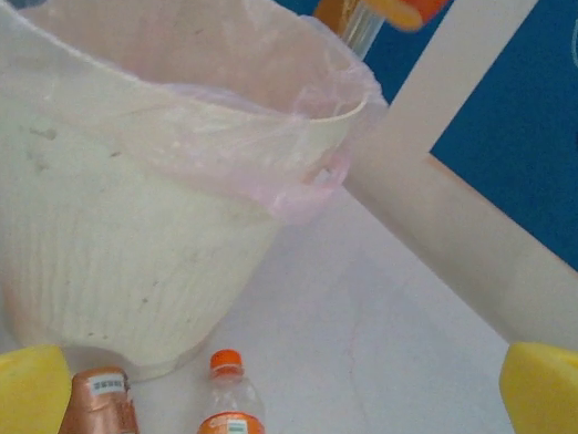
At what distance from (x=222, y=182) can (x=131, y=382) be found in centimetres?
25.5

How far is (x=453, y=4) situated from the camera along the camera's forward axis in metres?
0.688

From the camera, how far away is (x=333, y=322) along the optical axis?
548 millimetres

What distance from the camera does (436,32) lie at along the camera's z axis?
2.342 feet

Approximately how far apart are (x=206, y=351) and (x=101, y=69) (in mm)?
329

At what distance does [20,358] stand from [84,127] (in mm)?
149

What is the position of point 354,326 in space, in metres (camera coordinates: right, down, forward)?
(0.083, 0.138, 0.558)

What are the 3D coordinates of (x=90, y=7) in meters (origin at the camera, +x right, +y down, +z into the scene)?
(-0.165, -0.174, 0.349)

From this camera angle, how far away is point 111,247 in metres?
0.259

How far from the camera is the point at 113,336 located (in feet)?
1.071

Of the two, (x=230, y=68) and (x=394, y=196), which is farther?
(x=394, y=196)

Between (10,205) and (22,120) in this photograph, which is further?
(10,205)

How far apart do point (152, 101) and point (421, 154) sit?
0.657m

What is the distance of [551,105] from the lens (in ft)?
2.061

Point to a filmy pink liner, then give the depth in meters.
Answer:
(288, 176), 0.242 meters

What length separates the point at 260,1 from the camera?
392 mm

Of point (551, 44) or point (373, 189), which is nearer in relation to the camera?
point (551, 44)

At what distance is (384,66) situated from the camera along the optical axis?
0.788m
